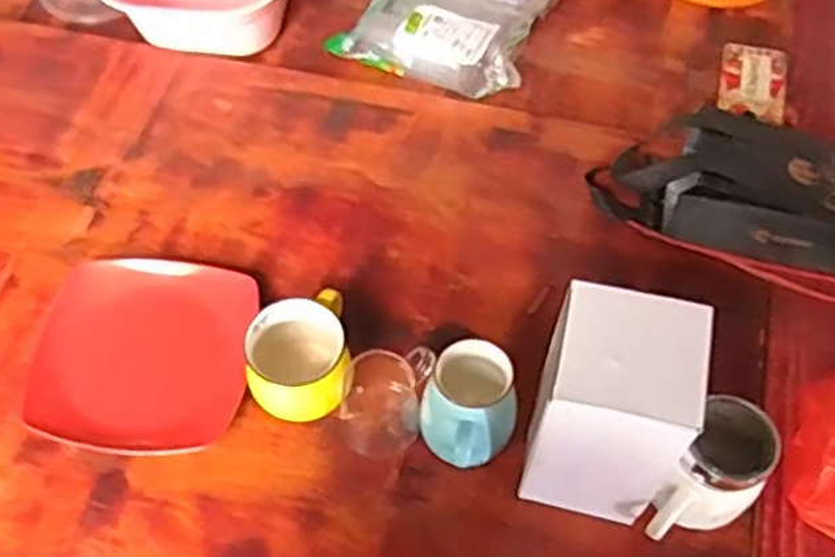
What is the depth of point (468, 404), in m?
0.707
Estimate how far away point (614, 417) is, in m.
0.636
